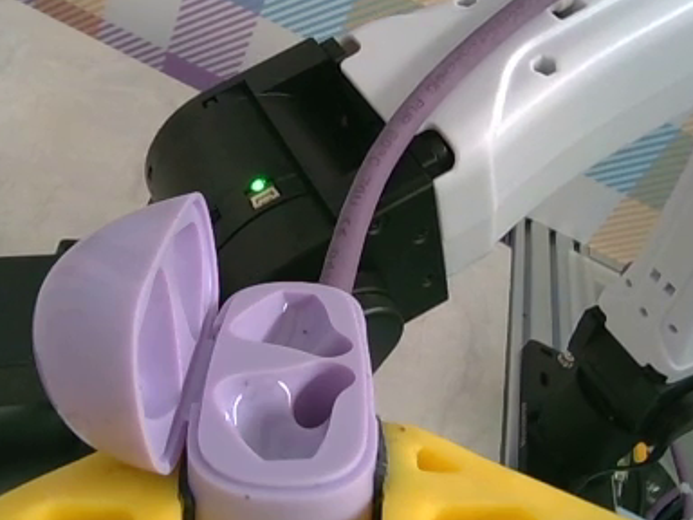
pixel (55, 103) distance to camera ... 615 millimetres
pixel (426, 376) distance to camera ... 564 millimetres
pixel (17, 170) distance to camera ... 535 millimetres
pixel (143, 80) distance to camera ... 704 millimetres
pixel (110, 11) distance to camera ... 787 millimetres
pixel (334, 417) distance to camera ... 75 millimetres
